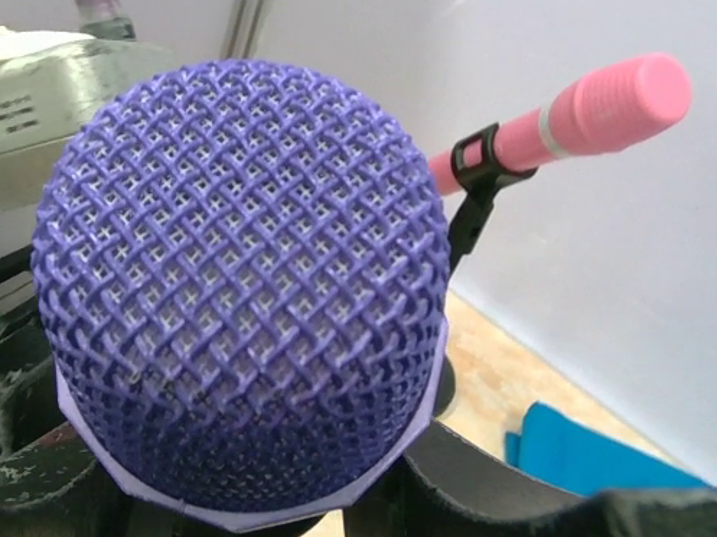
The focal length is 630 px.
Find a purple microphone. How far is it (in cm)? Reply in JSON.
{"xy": [243, 243], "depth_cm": 6.9}
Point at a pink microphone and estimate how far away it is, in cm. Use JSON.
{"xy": [625, 101], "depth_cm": 31.0}
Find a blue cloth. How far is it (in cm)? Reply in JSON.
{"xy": [561, 452], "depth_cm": 47.0}
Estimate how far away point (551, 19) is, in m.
0.575
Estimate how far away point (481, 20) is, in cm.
61.8
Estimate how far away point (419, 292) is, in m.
0.070
